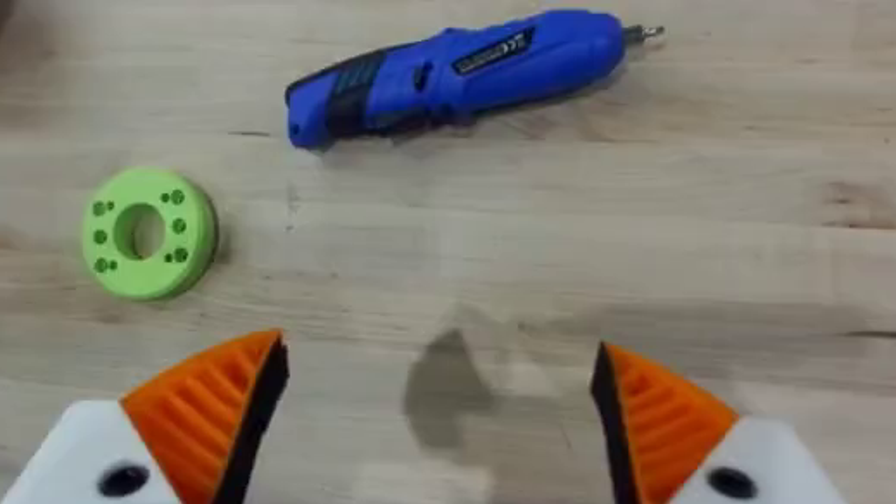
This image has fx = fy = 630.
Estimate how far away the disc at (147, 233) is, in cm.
42.5
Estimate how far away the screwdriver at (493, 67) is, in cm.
38.6
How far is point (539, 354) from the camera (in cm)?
38.2
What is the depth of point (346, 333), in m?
0.41
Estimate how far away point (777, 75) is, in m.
0.37
